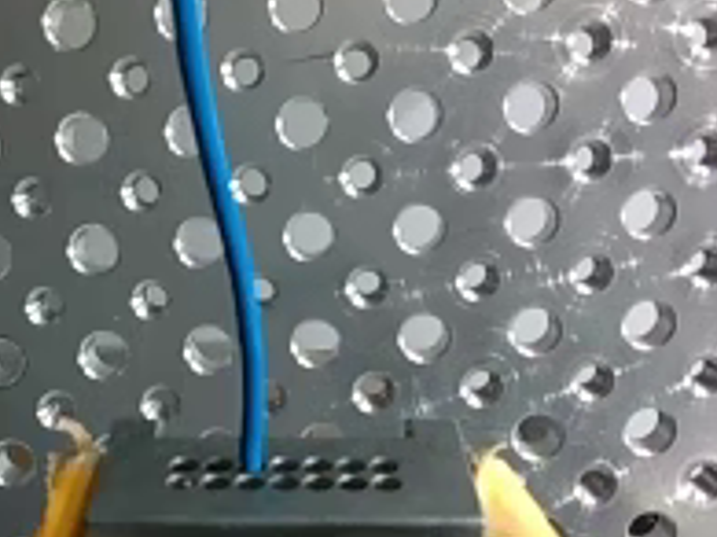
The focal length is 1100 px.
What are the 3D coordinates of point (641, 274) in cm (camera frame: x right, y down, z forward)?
(5.1, 0.1, 20.5)

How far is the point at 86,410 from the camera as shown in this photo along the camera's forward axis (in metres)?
0.205

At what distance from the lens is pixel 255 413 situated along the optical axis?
134mm

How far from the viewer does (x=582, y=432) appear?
20.9 centimetres

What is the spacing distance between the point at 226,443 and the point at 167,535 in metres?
0.018

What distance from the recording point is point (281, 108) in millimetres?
200

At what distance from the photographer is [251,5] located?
19.7cm

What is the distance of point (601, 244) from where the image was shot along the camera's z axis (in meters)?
0.205

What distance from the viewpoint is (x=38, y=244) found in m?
0.201

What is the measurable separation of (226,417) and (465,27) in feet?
0.271

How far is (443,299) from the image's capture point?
0.672 feet

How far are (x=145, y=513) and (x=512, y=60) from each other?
113 millimetres

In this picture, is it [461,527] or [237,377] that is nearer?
[461,527]

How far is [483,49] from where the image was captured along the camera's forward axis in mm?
200

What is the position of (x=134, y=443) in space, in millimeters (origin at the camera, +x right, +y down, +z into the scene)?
(-28, 22, 136)

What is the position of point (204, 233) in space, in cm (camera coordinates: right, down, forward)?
(-2.8, -0.6, 20.2)

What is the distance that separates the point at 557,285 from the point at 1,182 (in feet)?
0.338

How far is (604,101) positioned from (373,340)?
58 mm

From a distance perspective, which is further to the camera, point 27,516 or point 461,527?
point 27,516

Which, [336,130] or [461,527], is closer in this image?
[461,527]

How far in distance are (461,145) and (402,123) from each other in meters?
0.011
